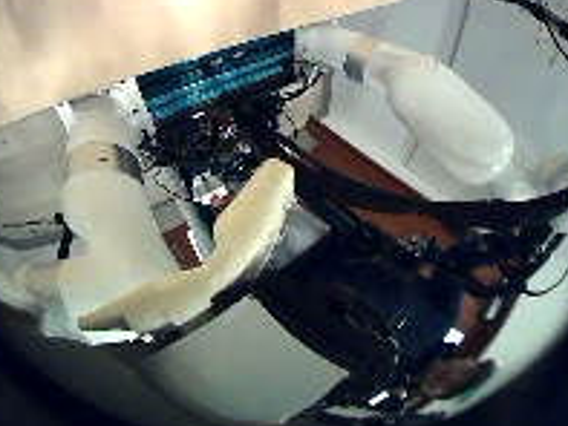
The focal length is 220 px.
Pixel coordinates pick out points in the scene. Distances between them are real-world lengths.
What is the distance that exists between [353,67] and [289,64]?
158 millimetres

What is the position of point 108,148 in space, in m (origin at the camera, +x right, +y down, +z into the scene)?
(-0.187, -0.040, 0.202)

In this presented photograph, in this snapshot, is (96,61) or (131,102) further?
(131,102)

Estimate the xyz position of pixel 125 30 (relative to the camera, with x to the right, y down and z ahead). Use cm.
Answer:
(-19.6, -17.4, 15.8)

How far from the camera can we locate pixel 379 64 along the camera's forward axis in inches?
10.96

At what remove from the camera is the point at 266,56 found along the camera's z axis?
1.152ft

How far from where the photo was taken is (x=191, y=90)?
0.33 m

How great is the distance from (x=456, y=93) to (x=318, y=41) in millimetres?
291

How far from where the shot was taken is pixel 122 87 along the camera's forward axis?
244 mm

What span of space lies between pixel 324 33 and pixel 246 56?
0.17 meters

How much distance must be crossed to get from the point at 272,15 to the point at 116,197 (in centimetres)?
32.4

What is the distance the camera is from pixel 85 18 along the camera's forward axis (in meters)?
0.12

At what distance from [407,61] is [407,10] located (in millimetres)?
962

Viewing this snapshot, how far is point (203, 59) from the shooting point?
11.60 inches

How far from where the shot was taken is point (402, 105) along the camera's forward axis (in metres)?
0.23

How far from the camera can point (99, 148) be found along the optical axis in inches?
7.66

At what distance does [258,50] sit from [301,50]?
10.1 cm

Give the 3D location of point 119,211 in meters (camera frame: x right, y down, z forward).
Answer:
(-0.134, 0.018, 0.177)

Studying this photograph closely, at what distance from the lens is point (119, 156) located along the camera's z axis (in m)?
0.21
